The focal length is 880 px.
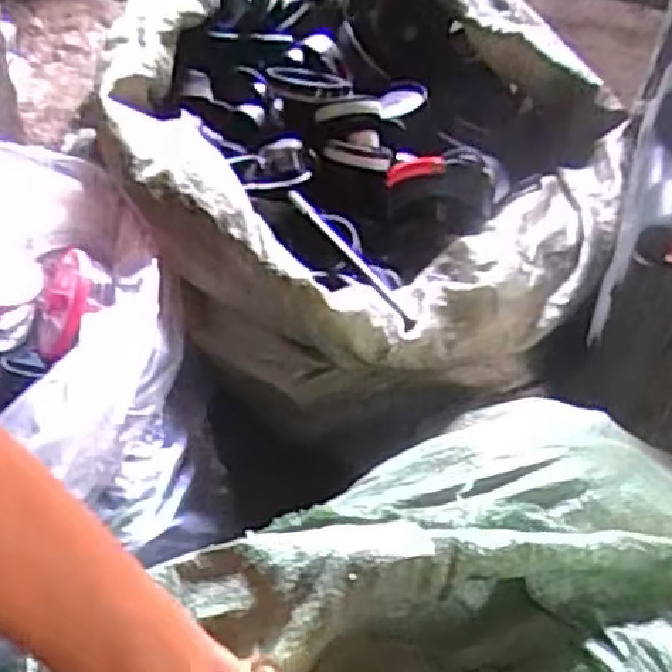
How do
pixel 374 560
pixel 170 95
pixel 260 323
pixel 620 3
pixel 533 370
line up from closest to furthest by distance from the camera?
1. pixel 374 560
2. pixel 260 323
3. pixel 533 370
4. pixel 170 95
5. pixel 620 3

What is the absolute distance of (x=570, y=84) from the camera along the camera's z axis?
1.114m

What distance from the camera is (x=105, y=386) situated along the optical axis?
668mm

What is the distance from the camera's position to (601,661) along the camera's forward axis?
478 mm

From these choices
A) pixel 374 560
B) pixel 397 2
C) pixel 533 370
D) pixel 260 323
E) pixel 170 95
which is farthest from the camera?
pixel 397 2

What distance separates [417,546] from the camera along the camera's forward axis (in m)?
0.498

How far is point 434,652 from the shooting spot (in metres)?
0.514

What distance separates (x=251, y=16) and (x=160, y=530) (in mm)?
617

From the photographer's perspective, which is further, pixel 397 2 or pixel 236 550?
pixel 397 2

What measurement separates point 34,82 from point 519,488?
908mm

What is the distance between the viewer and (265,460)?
823 mm

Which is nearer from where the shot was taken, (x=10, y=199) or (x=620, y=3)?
(x=10, y=199)

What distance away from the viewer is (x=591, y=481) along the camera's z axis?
589 mm

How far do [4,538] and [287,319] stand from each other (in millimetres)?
424

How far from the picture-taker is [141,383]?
0.711 meters

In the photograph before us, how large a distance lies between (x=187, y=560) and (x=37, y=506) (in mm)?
194

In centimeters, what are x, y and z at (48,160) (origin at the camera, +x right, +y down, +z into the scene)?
(-26.9, -16.3, 83.4)

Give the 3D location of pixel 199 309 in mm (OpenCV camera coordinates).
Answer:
(-125, -23, 804)

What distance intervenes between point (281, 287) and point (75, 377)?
0.184 metres

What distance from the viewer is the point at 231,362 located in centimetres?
81.0

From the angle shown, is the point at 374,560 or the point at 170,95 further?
the point at 170,95

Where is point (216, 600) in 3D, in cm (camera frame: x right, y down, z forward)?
(-7.1, 15.7, 51.6)

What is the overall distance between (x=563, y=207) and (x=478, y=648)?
51.4 cm
